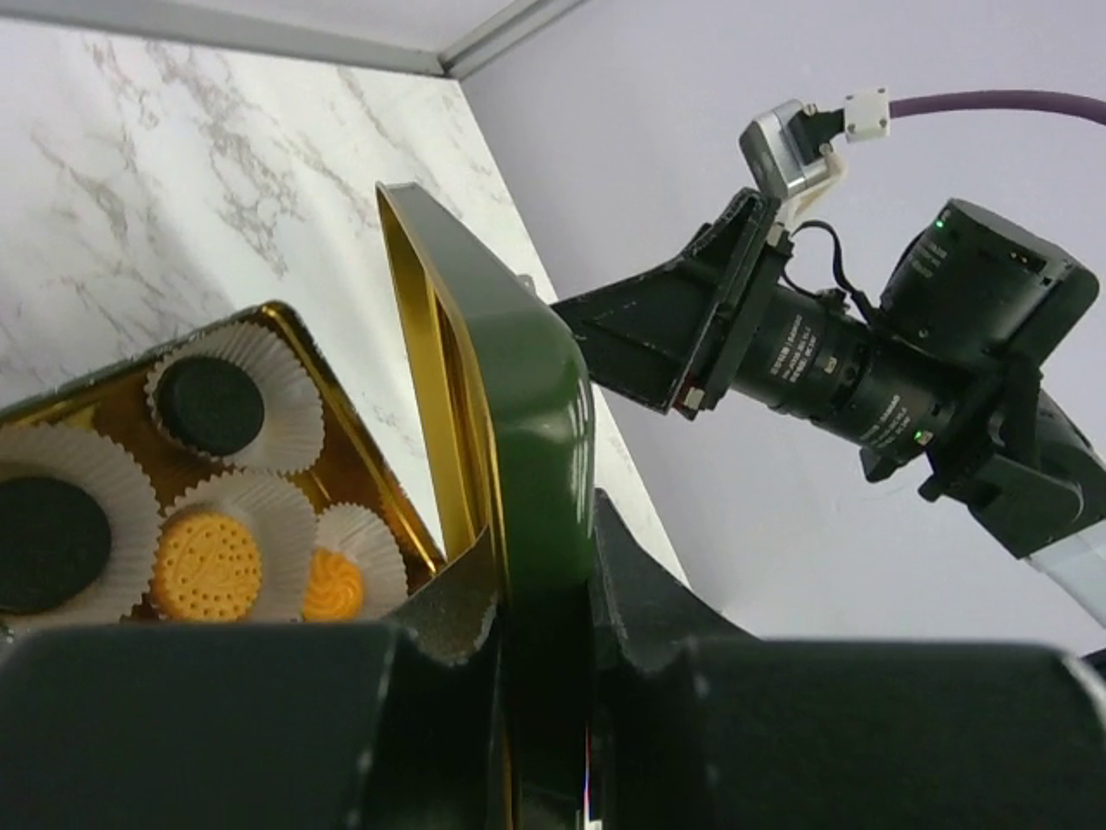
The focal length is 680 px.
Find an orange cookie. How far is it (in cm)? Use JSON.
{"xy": [209, 557], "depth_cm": 28.0}
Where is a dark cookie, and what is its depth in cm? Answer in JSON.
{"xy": [56, 536], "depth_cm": 23.0}
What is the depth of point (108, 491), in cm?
24.3
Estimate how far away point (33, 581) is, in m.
0.223
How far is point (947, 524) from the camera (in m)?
0.748
